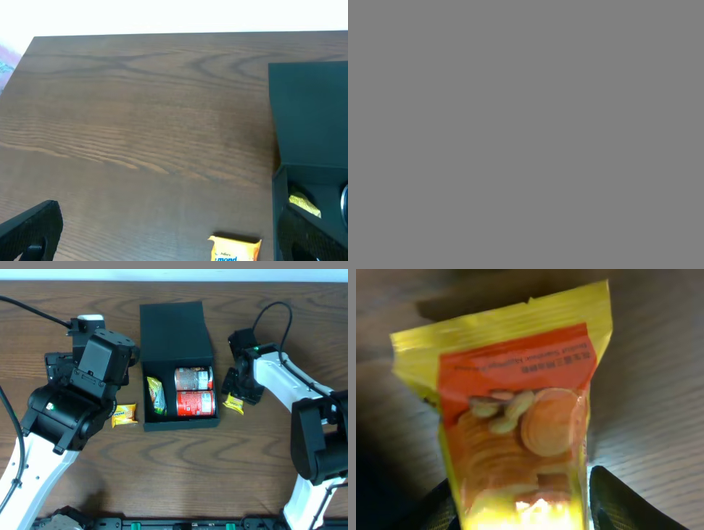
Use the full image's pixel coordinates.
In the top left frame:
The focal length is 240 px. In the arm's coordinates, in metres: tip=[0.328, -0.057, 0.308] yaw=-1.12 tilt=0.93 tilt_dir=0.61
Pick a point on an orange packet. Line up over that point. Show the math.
Orange packet: at (232, 248)
Spot straight below the gripper: (206, 238)
Error right in the picture ≈ 0.038 m
Error up in the picture ≈ -0.013 m
Picture right, in the arm's axes = (cos(yaw), sin(yaw)) = (cos(-1.12), sin(-1.12)) = (0.436, -0.900)
Picture up, in the arm's axes = (-sin(yaw), cos(yaw)) = (0.900, 0.436)
Move = error right · picture right + error up · picture up = 0.038 · (0.436, -0.900) + (-0.013) · (0.900, 0.436) = (0.005, -0.040) m
New position = tip + move = (0.328, -0.057) + (0.005, -0.040) = (0.333, -0.097) m
Distance to move = √(0.005² + (-0.040)²) = 0.040 m
Lined up to begin with (within 0.02 m)? 0.040 ≥ 0.02, so no
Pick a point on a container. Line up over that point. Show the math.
Container: at (333, 109)
Spot straight below the gripper: (206, 238)
Error right in the picture ≈ 0.230 m
Error up in the picture ≈ 0.203 m
Picture right, in the arm's axes = (cos(yaw), sin(yaw)) = (cos(-1.12), sin(-1.12)) = (0.436, -0.900)
Picture up, in the arm's axes = (-sin(yaw), cos(yaw)) = (0.900, 0.436)
Move = error right · picture right + error up · picture up = 0.230 · (0.436, -0.900) + 0.203 · (0.900, 0.436) = (0.283, -0.118) m
New position = tip + move = (0.328, -0.057) + (0.283, -0.118) = (0.611, -0.175) m
Distance to move = √(0.283² + (-0.118)²) = 0.307 m
Lined up to begin with (within 0.02 m)? 0.307 ≥ 0.02, so no
